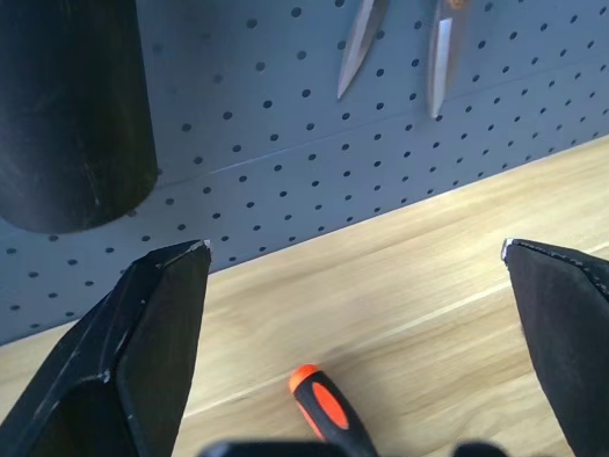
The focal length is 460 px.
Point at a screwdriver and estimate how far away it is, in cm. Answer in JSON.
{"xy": [331, 416], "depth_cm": 25.6}
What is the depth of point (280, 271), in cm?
34.8
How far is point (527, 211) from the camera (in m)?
0.358
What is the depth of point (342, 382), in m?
0.286
